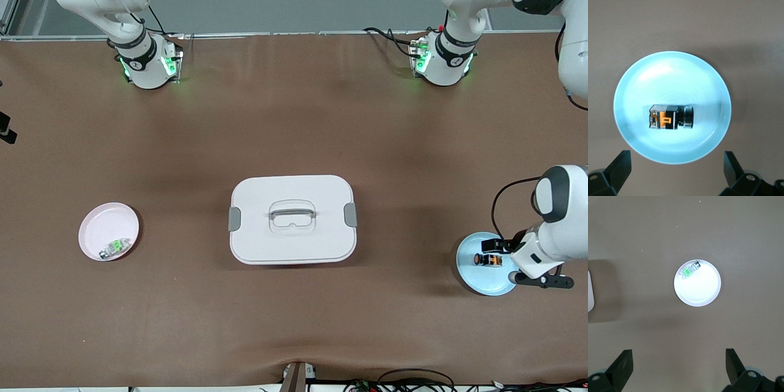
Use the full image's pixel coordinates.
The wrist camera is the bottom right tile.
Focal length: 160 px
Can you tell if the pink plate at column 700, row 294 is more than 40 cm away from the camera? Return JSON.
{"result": true}
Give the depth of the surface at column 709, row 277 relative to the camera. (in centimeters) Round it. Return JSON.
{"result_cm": 63}
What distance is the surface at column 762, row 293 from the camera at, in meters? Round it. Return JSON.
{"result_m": 0.63}
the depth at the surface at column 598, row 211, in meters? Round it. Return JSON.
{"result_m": 0.62}
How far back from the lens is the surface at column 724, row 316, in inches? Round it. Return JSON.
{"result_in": 26}
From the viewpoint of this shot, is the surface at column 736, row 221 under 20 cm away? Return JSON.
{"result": false}
